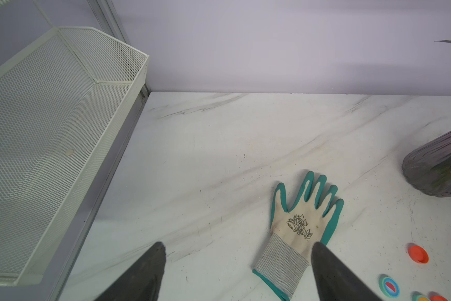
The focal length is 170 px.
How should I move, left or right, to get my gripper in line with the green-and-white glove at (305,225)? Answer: right
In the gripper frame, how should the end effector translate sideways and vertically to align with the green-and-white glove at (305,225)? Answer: right: 4.8 in, down: 6.8 in
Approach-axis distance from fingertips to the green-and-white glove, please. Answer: 6.8 in
